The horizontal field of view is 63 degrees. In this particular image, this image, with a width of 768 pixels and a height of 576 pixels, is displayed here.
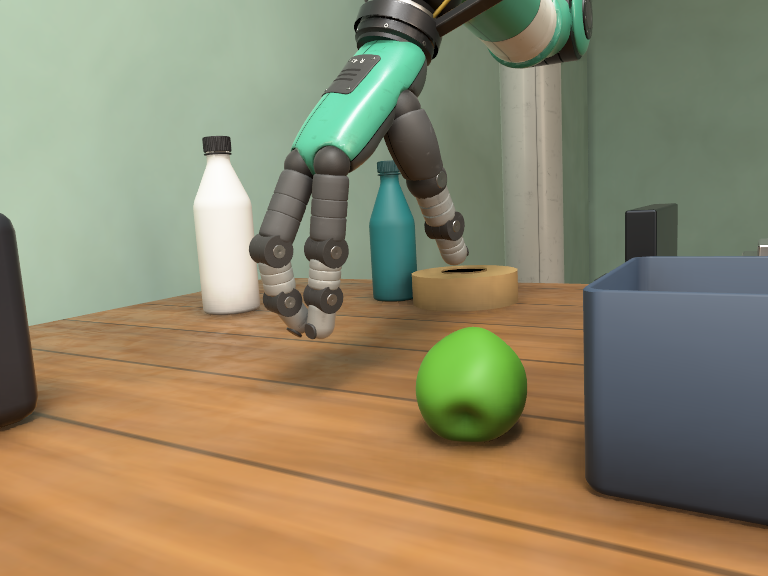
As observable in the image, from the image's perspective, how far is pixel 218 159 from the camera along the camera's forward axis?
2.508ft

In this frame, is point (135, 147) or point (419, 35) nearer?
point (419, 35)

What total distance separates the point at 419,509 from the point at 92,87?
874 mm

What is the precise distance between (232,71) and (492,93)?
1.315 meters

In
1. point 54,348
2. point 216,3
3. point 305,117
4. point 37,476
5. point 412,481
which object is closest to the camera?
point 412,481

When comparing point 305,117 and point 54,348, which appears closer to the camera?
point 54,348

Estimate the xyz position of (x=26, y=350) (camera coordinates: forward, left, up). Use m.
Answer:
(0.403, 0.232, -0.041)

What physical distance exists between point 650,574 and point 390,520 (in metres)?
0.099

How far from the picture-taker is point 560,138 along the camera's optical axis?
48.41 inches

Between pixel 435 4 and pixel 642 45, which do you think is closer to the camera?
pixel 435 4

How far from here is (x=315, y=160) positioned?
1.296 feet

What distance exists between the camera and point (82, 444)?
36.3 cm

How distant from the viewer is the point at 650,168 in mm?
3313

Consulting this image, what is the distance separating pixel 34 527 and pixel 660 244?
0.398 metres

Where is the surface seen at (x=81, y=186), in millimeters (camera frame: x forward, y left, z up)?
(899, 438, 147)

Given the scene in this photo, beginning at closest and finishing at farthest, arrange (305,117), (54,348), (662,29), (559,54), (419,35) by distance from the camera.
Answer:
(419,35), (54,348), (559,54), (305,117), (662,29)

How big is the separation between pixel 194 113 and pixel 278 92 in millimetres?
236

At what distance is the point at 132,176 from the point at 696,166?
3.030 meters

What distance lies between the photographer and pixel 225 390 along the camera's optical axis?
45.4 centimetres

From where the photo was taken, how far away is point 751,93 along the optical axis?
3.030m

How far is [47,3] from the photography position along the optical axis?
850mm

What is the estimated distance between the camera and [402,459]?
31.6cm

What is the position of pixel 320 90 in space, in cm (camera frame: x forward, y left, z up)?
(137.5, 14.1, 43.7)
